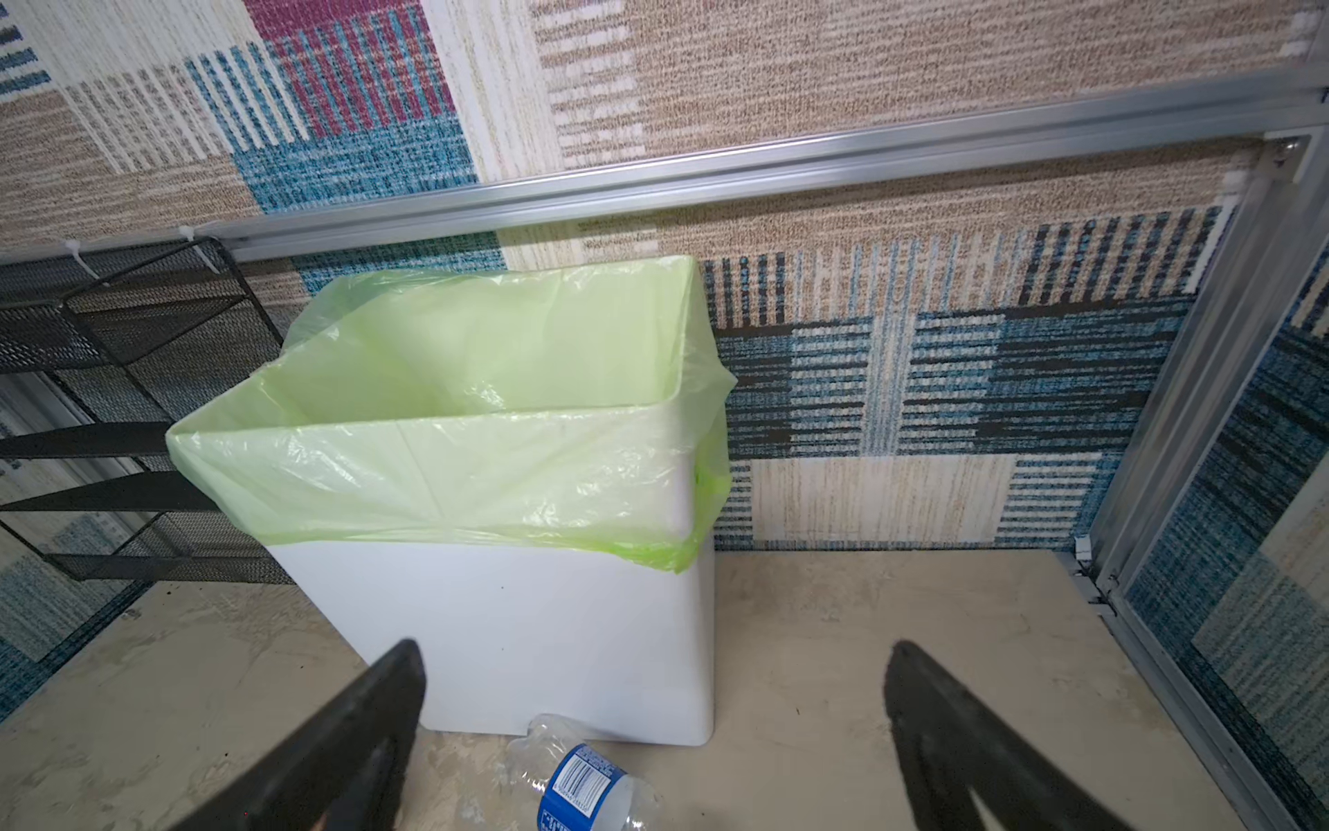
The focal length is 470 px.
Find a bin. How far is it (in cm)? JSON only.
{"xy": [468, 460], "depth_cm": 22.5}
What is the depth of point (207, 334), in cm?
50.5
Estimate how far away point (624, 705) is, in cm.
34.6
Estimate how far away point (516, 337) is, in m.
0.422
